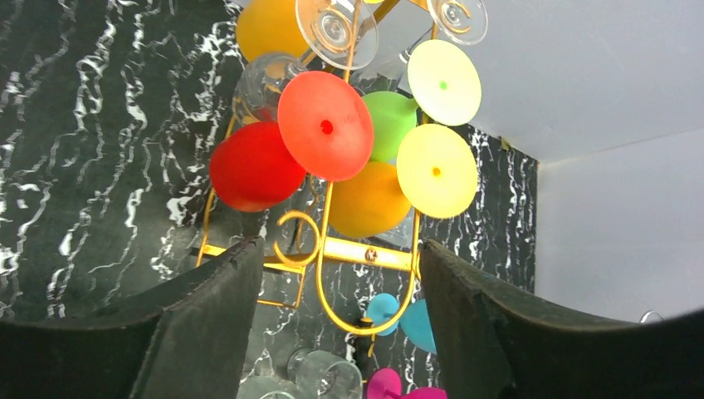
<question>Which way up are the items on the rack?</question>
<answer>Upside down</answer>
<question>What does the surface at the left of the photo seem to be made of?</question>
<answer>It seems to be dark marble or a marble-look material with white veins.</answer>
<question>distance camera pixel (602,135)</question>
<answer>It's about 32.2 inches away.</answer>
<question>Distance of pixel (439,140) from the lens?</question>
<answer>It's roughly 11.3 inches from the lens.</answer>
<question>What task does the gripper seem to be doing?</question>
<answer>Handling glasses at a rack</answer>
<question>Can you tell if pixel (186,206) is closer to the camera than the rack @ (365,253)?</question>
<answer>No.</answer>
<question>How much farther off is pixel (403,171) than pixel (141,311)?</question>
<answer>Close to 7.8 inches.</answer>
